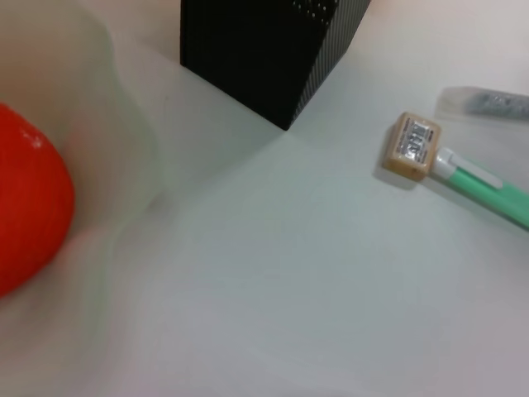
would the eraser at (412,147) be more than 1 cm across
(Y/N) Y.
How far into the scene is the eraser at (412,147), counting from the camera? Its depth is about 268 mm.
